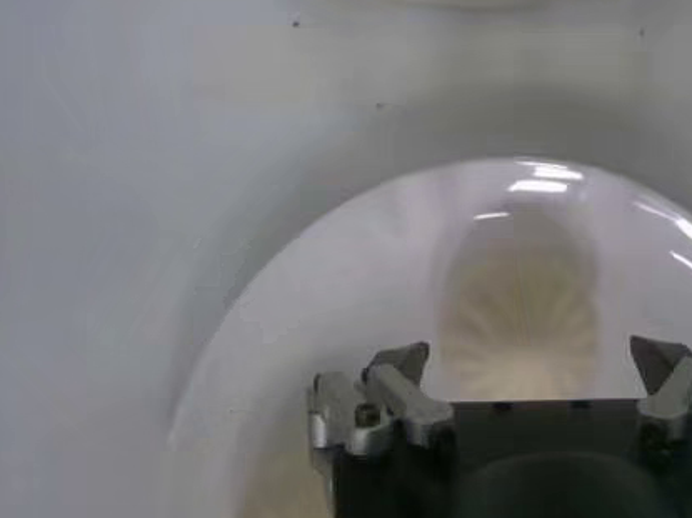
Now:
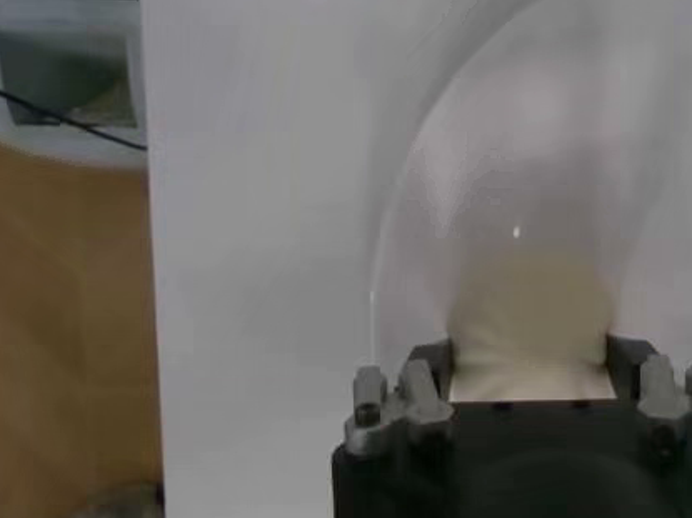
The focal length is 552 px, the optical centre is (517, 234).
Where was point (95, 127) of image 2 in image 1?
out of view
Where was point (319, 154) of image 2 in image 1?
[120, 356]
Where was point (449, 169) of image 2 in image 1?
[243, 368]
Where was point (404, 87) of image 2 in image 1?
[206, 288]
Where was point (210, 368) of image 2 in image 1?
out of view
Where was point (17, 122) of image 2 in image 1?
out of view
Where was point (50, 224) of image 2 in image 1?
out of view
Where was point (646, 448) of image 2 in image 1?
on the gripper
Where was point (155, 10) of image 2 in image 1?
out of view
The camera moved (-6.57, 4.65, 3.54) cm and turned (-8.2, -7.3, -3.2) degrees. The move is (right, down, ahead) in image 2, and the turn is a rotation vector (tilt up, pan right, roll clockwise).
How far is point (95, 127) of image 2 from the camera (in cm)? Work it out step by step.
Same point in image 1: out of view, so can't triangulate
Estimated depth ~ 76.6 cm
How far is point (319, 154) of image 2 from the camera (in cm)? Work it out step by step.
Same point in image 1: (120, 356)
Lens distortion: small
With the camera's turn undone = (120, 356) rotated by (8.2, 7.3, 3.2) degrees = (220, 251)
Shift in x = 220 - 319 = -99 px
Pixels from centre = 220 - 517 = -297 px
Depth = (focal length * move right - pixels from centre * move ahead) / shift = (552 * (-6.57) - (-297) * 3.54) / (-99) = (-3626.64 - (-1051.38)) / (-99) = -2575.26 / (-99) = 26.0 cm
